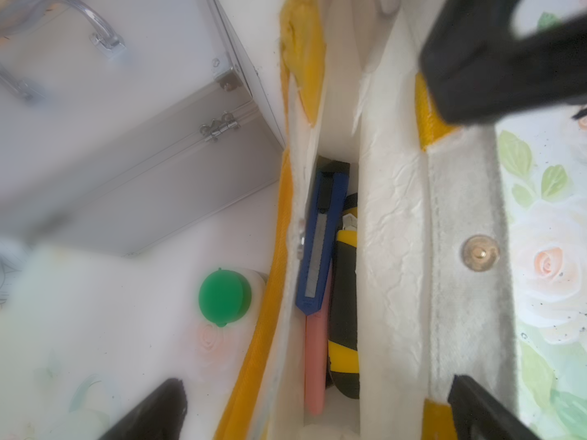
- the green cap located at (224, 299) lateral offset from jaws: left 0.076 m
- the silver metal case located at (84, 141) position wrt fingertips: left 0.183 m / up 0.054 m / forward 0.161 m
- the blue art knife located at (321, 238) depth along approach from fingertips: 0.151 m
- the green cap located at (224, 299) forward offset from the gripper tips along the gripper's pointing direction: 0.115 m
